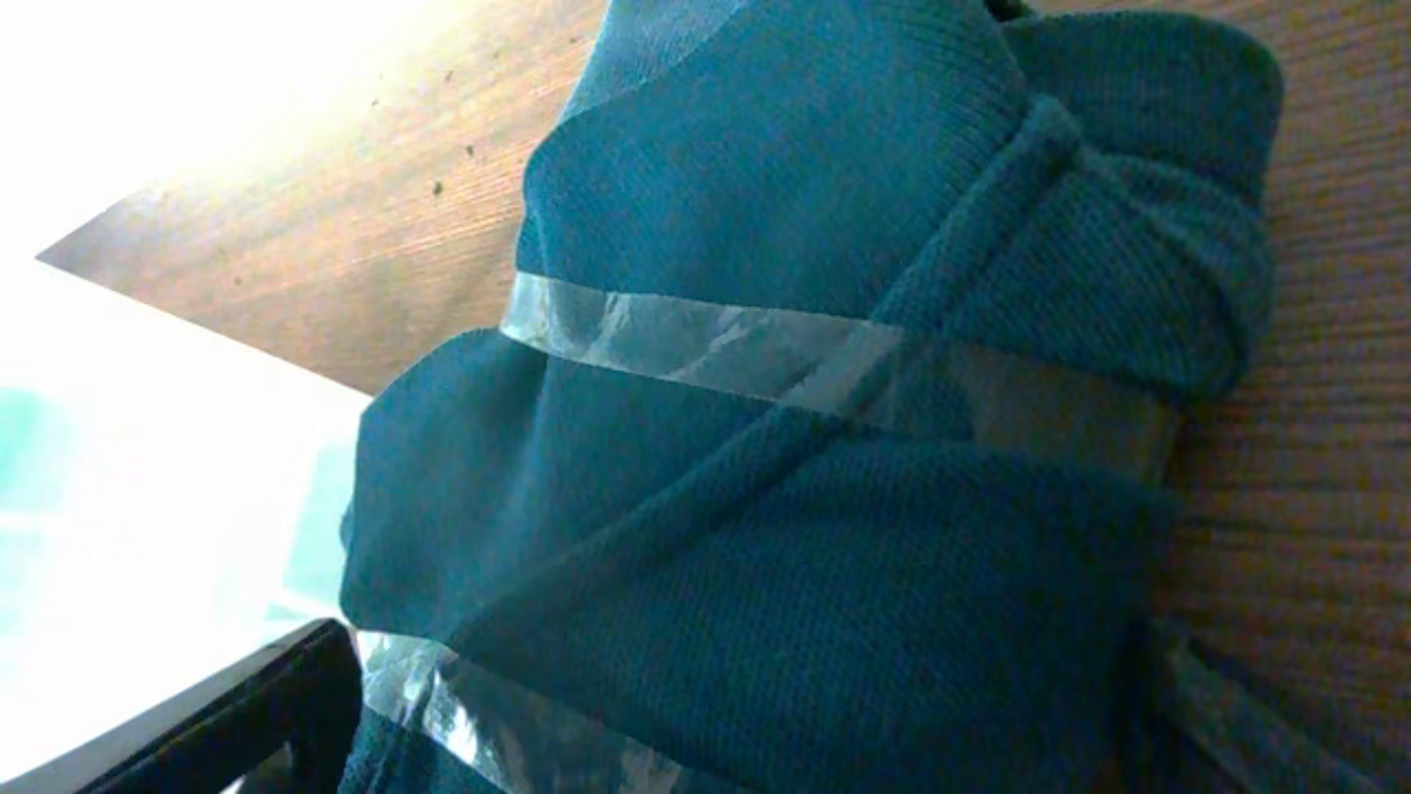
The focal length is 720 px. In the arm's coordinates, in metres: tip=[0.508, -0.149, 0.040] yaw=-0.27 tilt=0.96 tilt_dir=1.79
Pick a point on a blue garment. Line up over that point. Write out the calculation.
Blue garment: at (825, 596)
Where the gripper would land: (697, 657)
Gap right in the picture: about 0.023 m
Gap up in the picture: about 0.005 m
Picture right, in the arm's axes = (cos(yaw), sin(yaw)) = (cos(-0.27), sin(-0.27)) = (0.964, -0.267)
Picture up, in the arm's axes = (-sin(yaw), cos(yaw)) = (0.267, 0.964)
Move = gap right * picture right + gap up * picture up = 0.023 * (0.964, -0.267) + 0.005 * (0.267, 0.964) = (0.024, -0.001) m
New position = tip + move = (0.508, -0.149) + (0.024, -0.001) = (0.532, -0.150) m
Length of the move = sqrt(0.024^2 + (-0.001)^2) = 0.024 m
Lined up before moving (within 0.02 m)? 0.024 >= 0.02, so no
